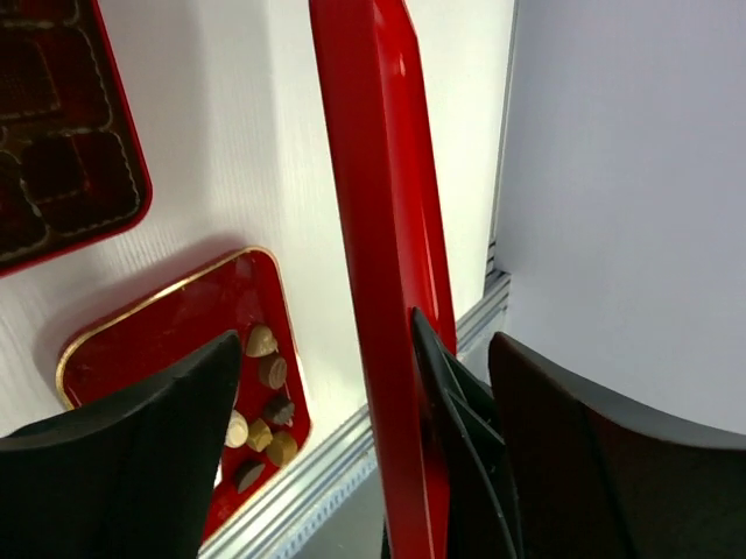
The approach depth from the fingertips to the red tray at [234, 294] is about one hundred forty-one millimetres.
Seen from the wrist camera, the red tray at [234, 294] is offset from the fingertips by one hundred four millimetres to the left.
